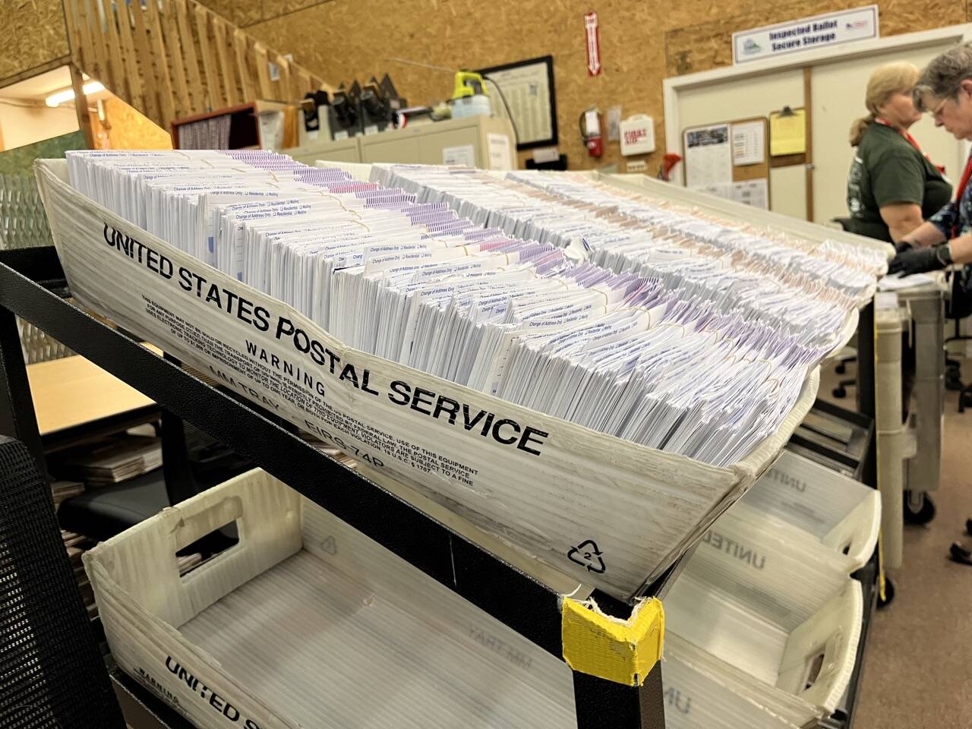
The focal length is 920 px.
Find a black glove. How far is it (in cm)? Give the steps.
Location: (922, 260)
Edges: (888, 267), (951, 253)
Size in pixels = √((951 − 888)² + (267 − 253)²) = 65 px
True size ≈ 21.1 cm
Depth = focal length × true size / size in pixels = 920 × 21.1 / 65 = 298.6 cm
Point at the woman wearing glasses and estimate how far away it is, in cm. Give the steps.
Location: (891, 160)
Edges: (888, 63), (892, 242)
Size in pixels = √((892 − 888)² + (242 − 63)²) = 179 px
True size ≈ 74.2 cm
Depth = focal length × true size / size in pixels = 920 × 74.2 / 179 = 381.4 cm
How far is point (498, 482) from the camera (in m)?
1.403
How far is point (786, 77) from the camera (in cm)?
557.3
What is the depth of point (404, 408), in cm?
142.5
